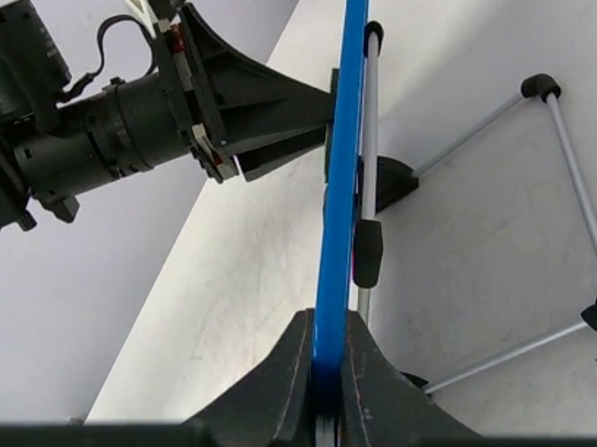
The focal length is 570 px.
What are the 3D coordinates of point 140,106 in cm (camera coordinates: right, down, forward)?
(-9.8, -7.2, 36.5)

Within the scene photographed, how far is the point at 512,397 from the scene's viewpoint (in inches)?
9.42

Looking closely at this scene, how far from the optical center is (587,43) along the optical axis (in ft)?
0.986

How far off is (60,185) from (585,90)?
31.5cm

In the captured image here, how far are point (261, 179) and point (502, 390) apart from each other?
0.415 m

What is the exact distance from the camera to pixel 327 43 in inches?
25.04

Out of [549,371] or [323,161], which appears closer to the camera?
[549,371]

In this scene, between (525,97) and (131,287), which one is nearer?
(525,97)

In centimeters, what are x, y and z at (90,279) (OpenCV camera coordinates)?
(-28.9, 7.8, 80.7)

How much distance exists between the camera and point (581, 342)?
0.736 feet

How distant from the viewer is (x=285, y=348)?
0.371ft

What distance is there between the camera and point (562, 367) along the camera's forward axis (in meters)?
0.226

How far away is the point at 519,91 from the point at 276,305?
246 millimetres

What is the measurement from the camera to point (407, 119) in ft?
1.381

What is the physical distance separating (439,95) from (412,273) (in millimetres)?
137

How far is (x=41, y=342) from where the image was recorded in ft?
2.612

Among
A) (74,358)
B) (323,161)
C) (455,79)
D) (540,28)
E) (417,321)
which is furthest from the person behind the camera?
(74,358)

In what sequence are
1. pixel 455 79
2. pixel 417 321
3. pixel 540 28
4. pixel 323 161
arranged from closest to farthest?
pixel 417 321 < pixel 540 28 < pixel 455 79 < pixel 323 161

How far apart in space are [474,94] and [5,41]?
11.14 inches

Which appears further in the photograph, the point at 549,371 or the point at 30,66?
the point at 30,66

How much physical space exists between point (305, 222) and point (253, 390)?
0.396 m

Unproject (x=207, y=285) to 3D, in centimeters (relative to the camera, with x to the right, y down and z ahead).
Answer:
(-9.7, 6.7, 61.8)

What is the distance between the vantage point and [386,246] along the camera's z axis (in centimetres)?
37.1
